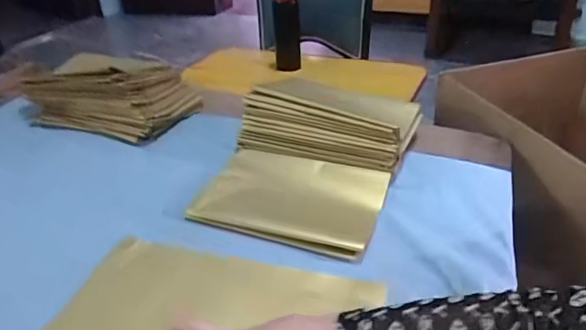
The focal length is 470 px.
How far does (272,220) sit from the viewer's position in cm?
63.3

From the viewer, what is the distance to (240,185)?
706 mm

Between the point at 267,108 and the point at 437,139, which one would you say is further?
the point at 437,139

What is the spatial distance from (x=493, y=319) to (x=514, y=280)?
0.238 metres

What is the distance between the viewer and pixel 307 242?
0.604 meters

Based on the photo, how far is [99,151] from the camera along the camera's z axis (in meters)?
0.810

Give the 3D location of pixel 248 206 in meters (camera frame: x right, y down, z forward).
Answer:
(-0.061, 0.057, 0.659)

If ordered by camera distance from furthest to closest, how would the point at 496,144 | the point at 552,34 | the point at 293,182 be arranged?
the point at 552,34
the point at 496,144
the point at 293,182

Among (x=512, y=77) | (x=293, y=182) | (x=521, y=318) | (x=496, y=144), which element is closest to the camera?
(x=521, y=318)

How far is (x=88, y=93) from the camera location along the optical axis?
2.835ft

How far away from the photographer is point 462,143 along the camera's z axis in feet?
2.761

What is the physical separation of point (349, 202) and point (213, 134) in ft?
0.981

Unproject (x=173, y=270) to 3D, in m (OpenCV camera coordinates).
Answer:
(-0.147, 0.130, 0.584)

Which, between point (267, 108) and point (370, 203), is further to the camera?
point (267, 108)

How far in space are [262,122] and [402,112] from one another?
0.251 m

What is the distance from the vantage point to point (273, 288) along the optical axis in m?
0.553

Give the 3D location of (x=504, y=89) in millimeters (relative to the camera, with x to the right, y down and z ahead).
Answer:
(476, -171, 1070)

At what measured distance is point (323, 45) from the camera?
1291 millimetres

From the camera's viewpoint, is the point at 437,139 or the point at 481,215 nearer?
the point at 481,215

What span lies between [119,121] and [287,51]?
0.619 meters

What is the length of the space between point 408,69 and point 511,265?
2.291 ft

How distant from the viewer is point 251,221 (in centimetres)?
63.2

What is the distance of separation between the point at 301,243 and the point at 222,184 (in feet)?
0.553
